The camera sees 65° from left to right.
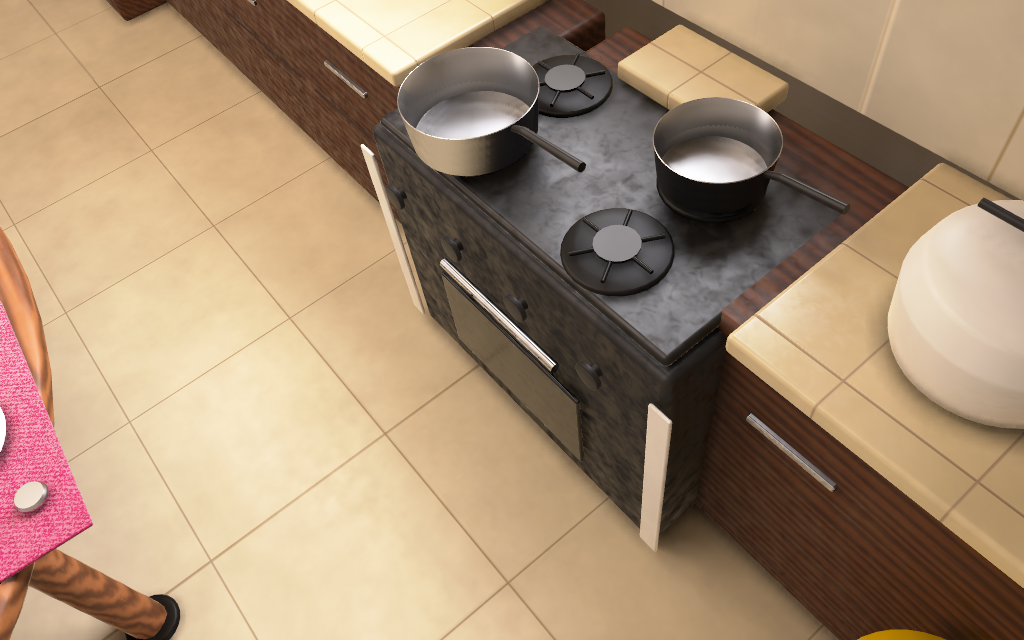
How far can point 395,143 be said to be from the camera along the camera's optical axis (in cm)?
198.3

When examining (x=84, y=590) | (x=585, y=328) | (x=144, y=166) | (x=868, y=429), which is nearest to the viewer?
(x=868, y=429)

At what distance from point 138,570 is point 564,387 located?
4.423ft

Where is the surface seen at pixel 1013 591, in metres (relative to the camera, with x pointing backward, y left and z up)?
(-1.295, -0.812, -0.440)

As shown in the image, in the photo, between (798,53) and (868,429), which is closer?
(868,429)

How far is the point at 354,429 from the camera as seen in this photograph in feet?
8.076

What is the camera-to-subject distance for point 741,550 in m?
2.121

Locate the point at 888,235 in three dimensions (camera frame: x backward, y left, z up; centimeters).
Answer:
(-155.0, -73.0, 16.4)

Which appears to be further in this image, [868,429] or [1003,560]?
[868,429]

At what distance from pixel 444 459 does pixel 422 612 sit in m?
0.443

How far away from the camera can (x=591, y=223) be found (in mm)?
1676

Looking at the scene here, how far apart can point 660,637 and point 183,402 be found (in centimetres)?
163.7

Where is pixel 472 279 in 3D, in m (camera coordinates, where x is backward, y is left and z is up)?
(-2.075, 0.103, 0.105)

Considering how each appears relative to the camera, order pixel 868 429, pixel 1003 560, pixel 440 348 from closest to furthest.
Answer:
pixel 1003 560, pixel 868 429, pixel 440 348

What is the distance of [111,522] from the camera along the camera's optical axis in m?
2.362

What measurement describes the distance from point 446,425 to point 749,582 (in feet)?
3.157

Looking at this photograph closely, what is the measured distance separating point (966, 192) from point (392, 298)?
1763mm

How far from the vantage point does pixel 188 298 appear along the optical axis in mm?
2849

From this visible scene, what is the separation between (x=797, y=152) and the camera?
5.828 ft

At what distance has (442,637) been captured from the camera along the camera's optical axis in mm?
2070

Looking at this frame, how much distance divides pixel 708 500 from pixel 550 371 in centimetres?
55.6

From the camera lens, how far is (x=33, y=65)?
3.826 meters

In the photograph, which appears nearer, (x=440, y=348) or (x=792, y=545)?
(x=792, y=545)
